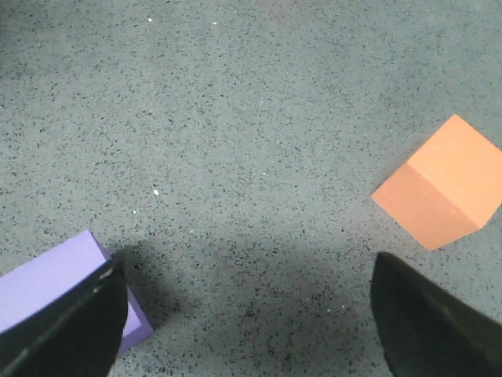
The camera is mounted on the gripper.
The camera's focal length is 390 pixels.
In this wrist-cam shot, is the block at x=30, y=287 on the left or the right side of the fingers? left
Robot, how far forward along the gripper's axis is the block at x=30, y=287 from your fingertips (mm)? about 65mm
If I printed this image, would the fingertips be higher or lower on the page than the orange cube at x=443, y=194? lower
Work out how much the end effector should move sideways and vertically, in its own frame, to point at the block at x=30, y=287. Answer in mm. left 113mm, down 48mm
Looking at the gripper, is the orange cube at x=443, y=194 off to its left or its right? right
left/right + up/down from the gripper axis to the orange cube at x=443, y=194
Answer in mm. right 119mm, down 24mm
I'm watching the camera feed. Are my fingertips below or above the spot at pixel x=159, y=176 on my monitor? below
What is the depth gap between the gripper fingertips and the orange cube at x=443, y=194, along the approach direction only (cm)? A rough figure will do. about 13cm
